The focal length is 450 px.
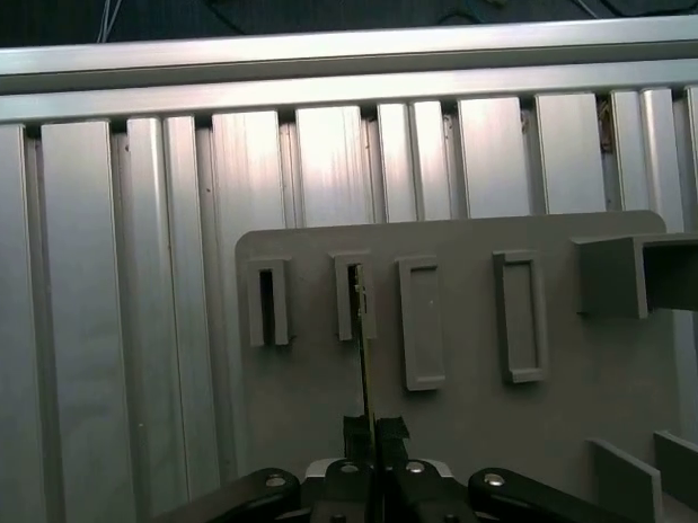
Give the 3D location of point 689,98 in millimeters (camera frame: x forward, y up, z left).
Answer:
(228, 83, -174)

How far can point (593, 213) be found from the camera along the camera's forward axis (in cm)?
21.5

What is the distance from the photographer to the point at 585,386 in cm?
21.1

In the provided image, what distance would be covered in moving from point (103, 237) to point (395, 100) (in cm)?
15.4

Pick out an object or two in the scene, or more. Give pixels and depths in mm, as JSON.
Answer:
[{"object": "flat grey fixture plate", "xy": [458, 439], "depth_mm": 206}, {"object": "ribbed aluminium table", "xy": [133, 327], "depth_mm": 207}]

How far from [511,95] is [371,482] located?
0.195 meters

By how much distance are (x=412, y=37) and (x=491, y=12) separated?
106.2 centimetres

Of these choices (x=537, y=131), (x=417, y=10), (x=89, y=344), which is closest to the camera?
(x=89, y=344)

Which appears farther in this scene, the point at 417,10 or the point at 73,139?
the point at 417,10

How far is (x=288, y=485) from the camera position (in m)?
0.104

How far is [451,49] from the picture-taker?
220mm

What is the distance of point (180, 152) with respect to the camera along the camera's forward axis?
8.34 inches

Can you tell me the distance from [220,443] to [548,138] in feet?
0.712

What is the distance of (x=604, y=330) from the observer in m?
0.213

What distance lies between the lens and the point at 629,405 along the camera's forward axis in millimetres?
212

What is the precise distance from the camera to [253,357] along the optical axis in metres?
0.202

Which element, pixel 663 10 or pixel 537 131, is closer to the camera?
pixel 537 131

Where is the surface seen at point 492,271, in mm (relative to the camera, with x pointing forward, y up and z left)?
(208, -4, -66)
